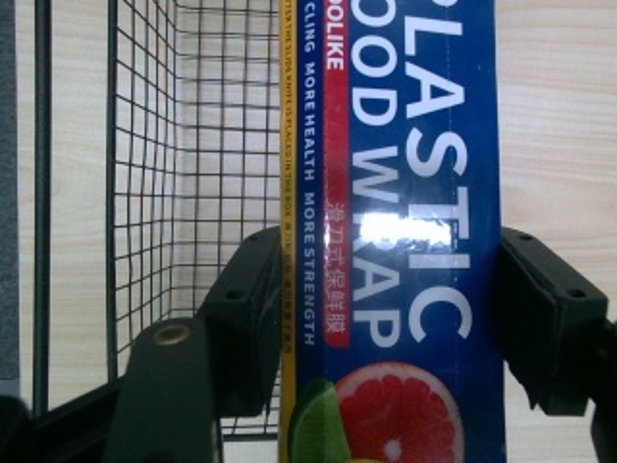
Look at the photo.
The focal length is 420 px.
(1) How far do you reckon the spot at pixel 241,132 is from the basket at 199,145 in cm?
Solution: 2.5 centimeters
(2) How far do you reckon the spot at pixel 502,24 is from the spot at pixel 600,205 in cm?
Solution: 12.6 centimeters
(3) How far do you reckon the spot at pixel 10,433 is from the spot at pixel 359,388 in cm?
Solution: 5.5 centimeters
